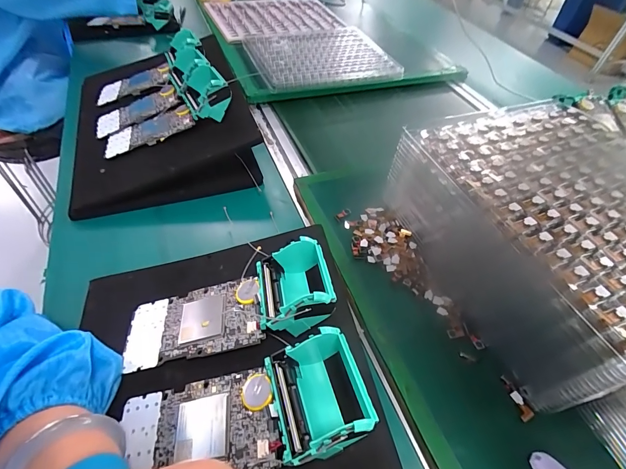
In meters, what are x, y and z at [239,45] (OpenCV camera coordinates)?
(-0.168, -0.434, 0.772)

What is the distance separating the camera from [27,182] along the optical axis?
1130 millimetres

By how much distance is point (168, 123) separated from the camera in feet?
1.545

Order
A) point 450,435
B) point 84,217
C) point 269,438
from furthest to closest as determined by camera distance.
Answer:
point 84,217 → point 450,435 → point 269,438

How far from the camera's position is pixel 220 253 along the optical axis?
363 millimetres

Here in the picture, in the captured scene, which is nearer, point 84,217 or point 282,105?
point 84,217

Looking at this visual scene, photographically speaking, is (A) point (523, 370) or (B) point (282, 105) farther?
(B) point (282, 105)

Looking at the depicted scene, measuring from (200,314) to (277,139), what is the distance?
1.180 ft

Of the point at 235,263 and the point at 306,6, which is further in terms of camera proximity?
the point at 306,6

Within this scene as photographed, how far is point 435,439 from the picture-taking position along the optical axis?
0.917 ft

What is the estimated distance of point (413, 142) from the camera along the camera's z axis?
0.374 m

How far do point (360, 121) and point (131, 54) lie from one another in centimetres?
57.8

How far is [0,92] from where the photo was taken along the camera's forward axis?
0.789m

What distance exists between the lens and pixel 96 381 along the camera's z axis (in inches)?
10.63

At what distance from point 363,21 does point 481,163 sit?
3.754 feet

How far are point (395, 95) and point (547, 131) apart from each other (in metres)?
0.375

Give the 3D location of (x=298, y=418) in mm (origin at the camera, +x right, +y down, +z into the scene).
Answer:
(-9, 121, 220)

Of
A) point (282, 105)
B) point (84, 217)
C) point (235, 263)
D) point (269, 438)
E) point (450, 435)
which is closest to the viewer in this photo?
point (269, 438)

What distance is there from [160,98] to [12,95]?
59.2 centimetres

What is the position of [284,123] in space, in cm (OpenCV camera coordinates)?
(-5.1, -20.0, 60.3)

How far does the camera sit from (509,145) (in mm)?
361

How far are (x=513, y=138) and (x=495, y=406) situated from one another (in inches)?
10.77

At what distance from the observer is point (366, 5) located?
114.9 centimetres
